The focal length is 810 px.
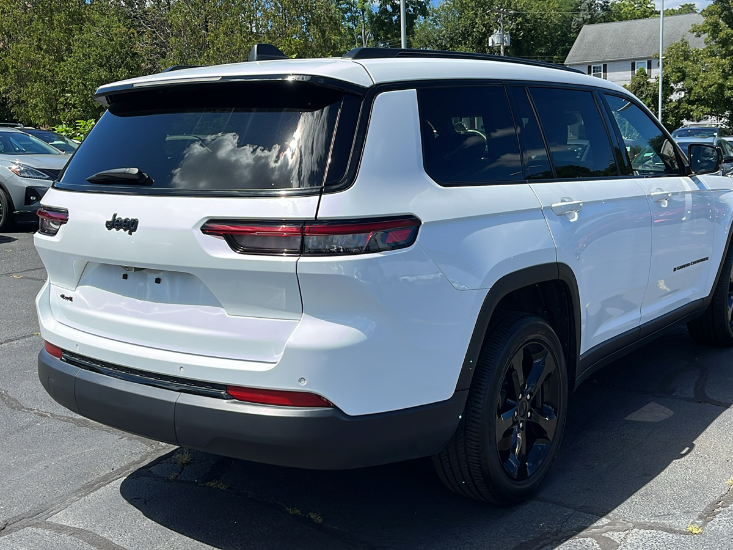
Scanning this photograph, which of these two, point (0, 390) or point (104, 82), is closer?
point (0, 390)

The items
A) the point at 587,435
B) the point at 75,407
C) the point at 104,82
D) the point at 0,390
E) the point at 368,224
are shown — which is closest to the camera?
the point at 368,224

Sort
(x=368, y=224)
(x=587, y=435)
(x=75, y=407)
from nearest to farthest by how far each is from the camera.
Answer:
(x=368, y=224), (x=75, y=407), (x=587, y=435)

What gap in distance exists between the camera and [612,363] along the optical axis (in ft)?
18.8

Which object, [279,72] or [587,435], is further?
[587,435]

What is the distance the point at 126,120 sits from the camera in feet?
11.3

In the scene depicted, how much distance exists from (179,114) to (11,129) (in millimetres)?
12970

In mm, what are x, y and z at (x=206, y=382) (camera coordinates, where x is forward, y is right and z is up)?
(2934, -576, -387)

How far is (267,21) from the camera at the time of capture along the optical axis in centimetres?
2327

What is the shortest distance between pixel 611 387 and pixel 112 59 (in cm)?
2163

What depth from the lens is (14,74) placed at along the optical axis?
25.7 meters

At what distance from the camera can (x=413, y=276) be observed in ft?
9.41

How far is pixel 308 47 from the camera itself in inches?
953

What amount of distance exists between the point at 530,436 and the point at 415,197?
1384 mm

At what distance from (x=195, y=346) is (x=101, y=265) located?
622 mm

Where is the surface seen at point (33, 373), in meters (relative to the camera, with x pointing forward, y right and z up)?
(5.50, -2.25, -0.67)

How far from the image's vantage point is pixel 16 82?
2600 cm

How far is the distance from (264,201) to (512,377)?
4.53 ft

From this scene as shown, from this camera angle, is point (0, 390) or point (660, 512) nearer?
point (660, 512)

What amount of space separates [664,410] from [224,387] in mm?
2938

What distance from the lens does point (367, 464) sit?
9.53 feet

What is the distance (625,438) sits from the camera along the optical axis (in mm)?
4316

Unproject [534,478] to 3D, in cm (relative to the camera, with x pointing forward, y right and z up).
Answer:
(359, 74, -90)
